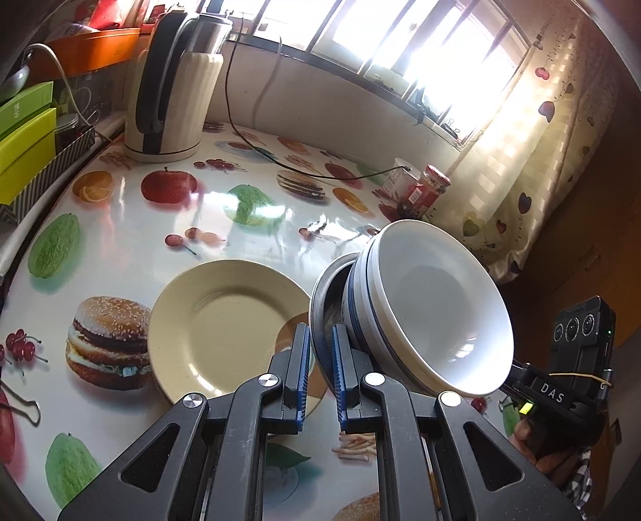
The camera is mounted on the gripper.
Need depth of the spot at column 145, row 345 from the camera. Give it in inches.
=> 6.3 in
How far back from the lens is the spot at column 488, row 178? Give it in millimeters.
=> 528 mm
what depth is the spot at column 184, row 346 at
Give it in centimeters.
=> 15.6 cm
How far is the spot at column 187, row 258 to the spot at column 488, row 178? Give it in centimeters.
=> 71.4 cm
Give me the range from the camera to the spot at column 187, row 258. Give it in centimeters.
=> 23.1 cm
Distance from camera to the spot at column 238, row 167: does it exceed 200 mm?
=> yes
